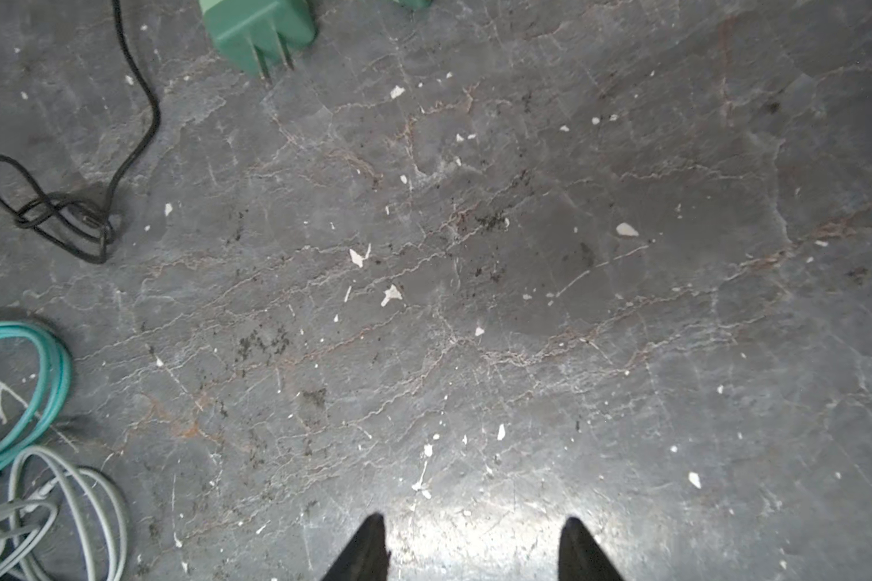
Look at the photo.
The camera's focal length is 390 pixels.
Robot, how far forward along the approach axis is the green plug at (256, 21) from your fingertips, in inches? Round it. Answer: Approx. 6 in.
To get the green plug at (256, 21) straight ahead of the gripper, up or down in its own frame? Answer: In the gripper's frame, the vertical direction toward the green plug at (256, 21) is up.
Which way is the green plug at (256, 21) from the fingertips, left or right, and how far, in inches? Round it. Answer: 4 in to the left to line up with the green plug at (256, 21).
